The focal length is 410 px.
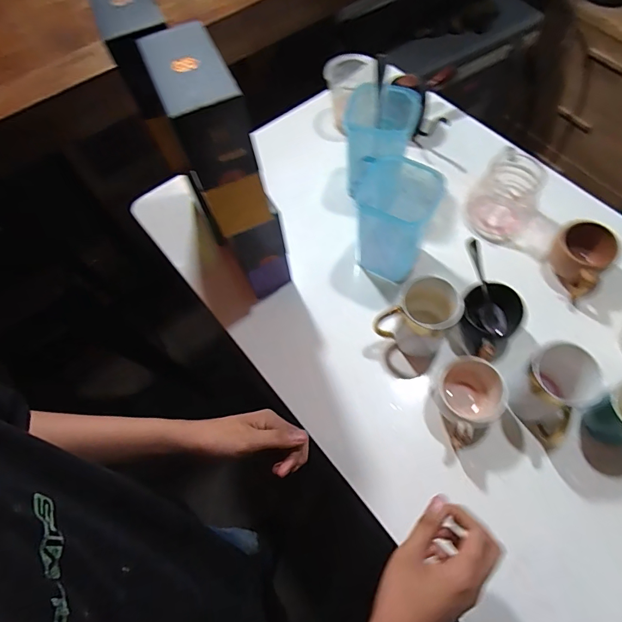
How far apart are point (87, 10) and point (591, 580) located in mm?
1044

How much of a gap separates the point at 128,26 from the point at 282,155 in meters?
0.41

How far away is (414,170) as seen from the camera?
53.1 centimetres

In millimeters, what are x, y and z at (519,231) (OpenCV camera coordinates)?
(327, -125, 633)

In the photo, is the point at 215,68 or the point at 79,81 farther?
the point at 79,81

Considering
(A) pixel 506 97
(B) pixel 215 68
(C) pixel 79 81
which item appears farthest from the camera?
(A) pixel 506 97

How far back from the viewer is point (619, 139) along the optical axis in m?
1.23

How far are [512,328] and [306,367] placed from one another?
0.28 metres

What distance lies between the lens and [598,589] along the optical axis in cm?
43.7

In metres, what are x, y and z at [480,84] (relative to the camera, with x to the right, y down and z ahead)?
(0.457, -0.609, 1.088)

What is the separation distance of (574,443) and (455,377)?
6.27 inches

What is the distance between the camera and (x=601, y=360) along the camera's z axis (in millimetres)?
536

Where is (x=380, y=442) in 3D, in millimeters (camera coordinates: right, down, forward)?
(88, 164, 517)

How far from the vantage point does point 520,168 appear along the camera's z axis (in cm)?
60.5

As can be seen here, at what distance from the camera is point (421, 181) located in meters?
0.53

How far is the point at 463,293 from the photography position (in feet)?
1.79

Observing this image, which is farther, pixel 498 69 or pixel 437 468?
pixel 498 69

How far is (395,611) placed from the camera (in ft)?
1.10

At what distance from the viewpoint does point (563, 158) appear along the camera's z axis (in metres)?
1.36

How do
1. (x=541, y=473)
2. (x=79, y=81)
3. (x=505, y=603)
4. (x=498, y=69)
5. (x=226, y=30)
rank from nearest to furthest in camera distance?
(x=505, y=603)
(x=541, y=473)
(x=79, y=81)
(x=226, y=30)
(x=498, y=69)

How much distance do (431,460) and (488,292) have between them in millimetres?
232

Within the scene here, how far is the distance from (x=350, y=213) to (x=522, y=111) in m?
0.96

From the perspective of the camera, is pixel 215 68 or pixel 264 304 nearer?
pixel 215 68
